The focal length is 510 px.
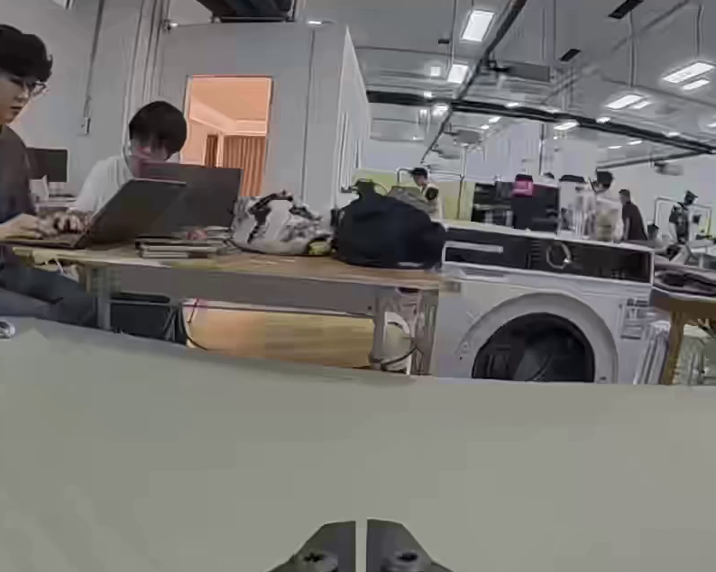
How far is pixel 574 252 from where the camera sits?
1.23 metres

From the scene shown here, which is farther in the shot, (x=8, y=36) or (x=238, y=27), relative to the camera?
(x=238, y=27)

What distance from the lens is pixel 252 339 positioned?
158.1 centimetres

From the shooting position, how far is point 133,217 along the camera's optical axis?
1135 mm

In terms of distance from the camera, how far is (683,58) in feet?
20.91

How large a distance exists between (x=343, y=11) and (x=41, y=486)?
8408 mm

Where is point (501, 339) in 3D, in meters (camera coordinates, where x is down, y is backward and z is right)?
(0.139, -1.317, 0.380)

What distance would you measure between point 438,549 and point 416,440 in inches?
9.62

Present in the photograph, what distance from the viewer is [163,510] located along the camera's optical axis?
0.43 m

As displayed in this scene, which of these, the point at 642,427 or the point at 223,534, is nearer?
the point at 223,534

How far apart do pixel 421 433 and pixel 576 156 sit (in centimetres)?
806.4

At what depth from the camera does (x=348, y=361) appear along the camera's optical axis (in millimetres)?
1402

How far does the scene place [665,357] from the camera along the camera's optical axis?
129.3cm

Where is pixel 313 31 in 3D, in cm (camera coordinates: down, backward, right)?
(-311.4, -576.6, -53.6)

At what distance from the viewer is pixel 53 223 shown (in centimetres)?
111.2

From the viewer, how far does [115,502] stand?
429 mm

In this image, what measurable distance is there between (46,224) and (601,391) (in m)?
1.30

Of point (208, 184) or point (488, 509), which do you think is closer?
point (488, 509)

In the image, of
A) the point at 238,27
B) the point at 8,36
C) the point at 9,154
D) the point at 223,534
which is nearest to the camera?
the point at 223,534

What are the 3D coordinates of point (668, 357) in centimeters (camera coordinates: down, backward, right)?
(19.9, -129.0, 88.8)

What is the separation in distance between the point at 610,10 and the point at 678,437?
921.5 cm

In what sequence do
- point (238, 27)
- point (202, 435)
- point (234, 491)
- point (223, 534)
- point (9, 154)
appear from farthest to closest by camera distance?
point (238, 27)
point (9, 154)
point (202, 435)
point (234, 491)
point (223, 534)

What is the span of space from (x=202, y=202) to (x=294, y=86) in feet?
16.28
